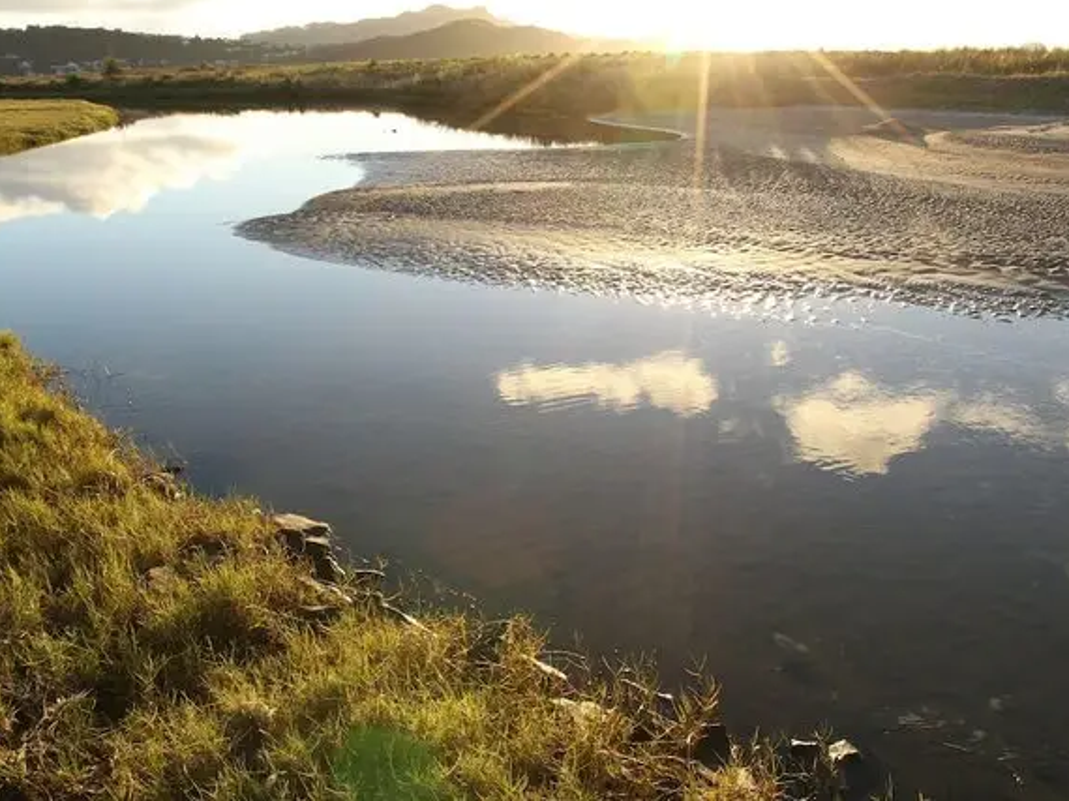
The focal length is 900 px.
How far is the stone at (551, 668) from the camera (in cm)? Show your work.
Endpoints: (529, 659), (568, 681)
True span ~ 32.4 cm
Span in the image = sqrt((568 - 529)**2 + (681 - 659)**2) = 45 px
Distance = focal length * true span / span in the image = 900 * 32.4 / 45 = 648.0 cm
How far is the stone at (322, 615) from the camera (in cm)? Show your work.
Endpoints: (296, 611), (342, 610)
True span ~ 35.2 cm
Span in the image = sqrt((342 - 296)**2 + (611 - 610)**2) = 46 px
Distance = focal length * true span / span in the image = 900 * 35.2 / 46 = 688.7 cm
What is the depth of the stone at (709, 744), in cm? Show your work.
Endpoints: (711, 722), (711, 766)
True span ~ 29.5 cm
Span in the image = 766 - 722 = 44 px
Distance = focal length * true span / span in the image = 900 * 29.5 / 44 = 603.4 cm
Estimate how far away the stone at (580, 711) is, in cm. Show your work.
Endpoints: (553, 702), (608, 710)
True span ~ 36.8 cm
Span in the image = sqrt((608 - 553)**2 + (710 - 702)**2) = 56 px
Distance = focal length * true span / span in the image = 900 * 36.8 / 56 = 591.4 cm
